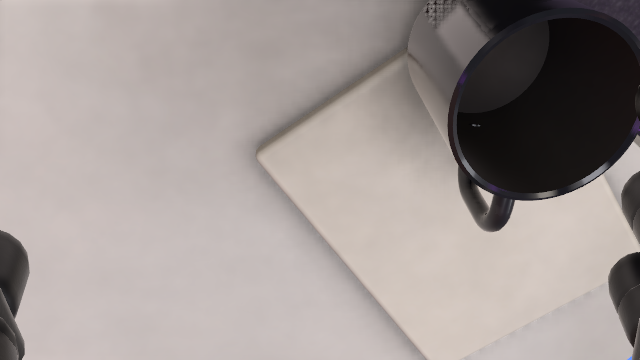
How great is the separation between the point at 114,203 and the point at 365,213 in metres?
0.166

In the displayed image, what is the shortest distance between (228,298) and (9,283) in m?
0.327

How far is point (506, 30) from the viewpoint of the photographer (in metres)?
0.243

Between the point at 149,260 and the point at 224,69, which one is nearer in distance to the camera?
the point at 224,69

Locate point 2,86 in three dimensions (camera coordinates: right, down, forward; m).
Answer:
(-0.187, -0.055, 0.355)

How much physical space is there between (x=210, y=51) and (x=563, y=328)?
0.351m

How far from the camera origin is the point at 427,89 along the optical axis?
29.7 centimetres

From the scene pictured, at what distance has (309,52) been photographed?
360 mm

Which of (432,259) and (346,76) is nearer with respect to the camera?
(346,76)

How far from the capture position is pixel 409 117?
36.9 cm

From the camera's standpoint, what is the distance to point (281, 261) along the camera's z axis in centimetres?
43.1

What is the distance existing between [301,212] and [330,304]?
94 millimetres

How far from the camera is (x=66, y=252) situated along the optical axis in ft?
1.358

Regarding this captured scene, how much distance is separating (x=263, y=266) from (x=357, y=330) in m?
0.096

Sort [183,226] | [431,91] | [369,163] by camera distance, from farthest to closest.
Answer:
[183,226] > [369,163] > [431,91]

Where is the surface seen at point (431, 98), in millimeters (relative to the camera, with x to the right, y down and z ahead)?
(54, -39, 290)

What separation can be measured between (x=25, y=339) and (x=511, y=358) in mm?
381

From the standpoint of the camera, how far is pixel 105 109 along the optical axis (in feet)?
1.204

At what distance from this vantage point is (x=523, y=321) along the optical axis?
457mm

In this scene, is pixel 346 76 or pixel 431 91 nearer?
pixel 431 91

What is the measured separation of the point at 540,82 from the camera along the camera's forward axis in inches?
13.77

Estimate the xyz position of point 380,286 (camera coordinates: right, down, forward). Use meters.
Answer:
(0.043, 0.076, 0.430)

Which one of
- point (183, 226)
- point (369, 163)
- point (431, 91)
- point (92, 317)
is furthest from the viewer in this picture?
point (92, 317)
